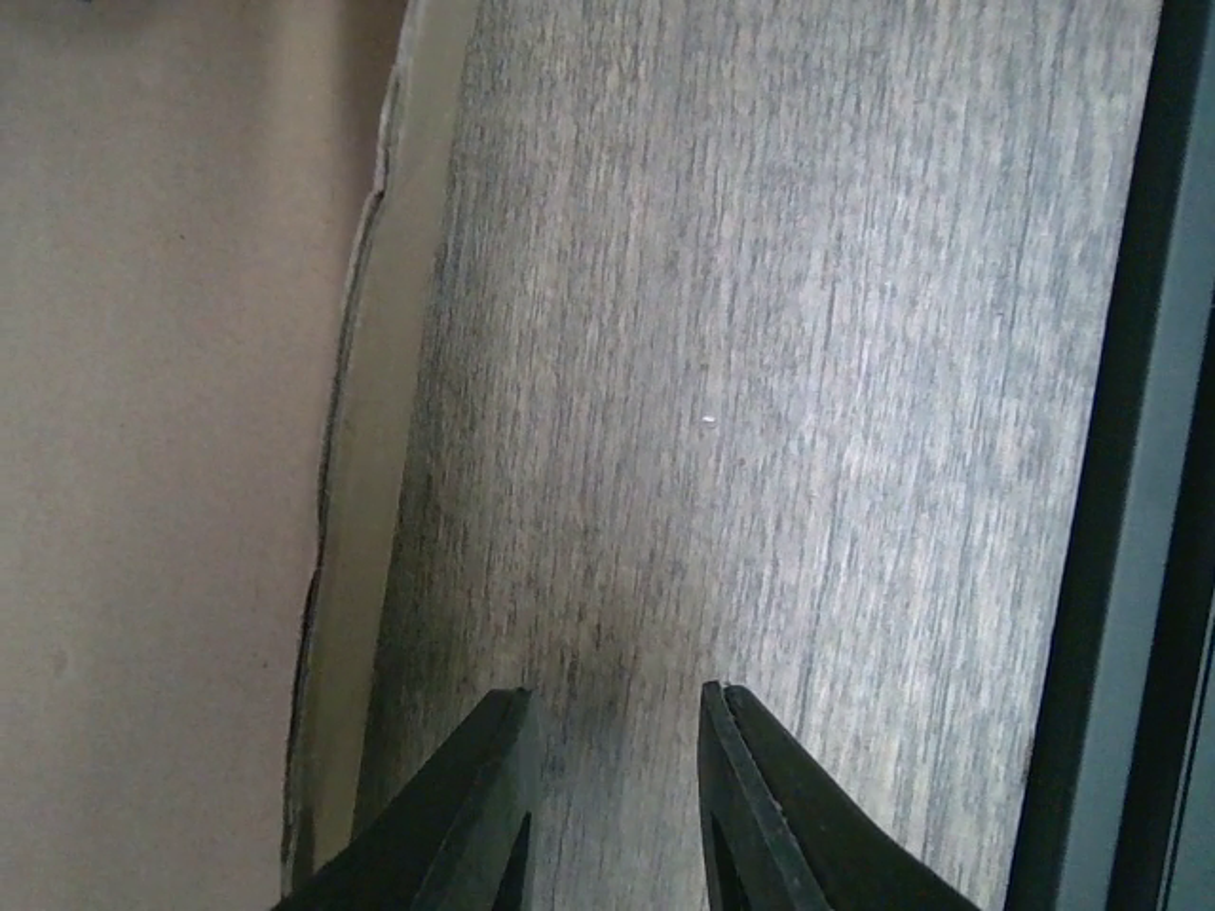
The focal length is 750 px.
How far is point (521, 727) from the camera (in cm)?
8.5
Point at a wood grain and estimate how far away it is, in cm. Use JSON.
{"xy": [762, 346], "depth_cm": 12.8}
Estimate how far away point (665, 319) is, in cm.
12.8
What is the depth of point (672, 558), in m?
0.131
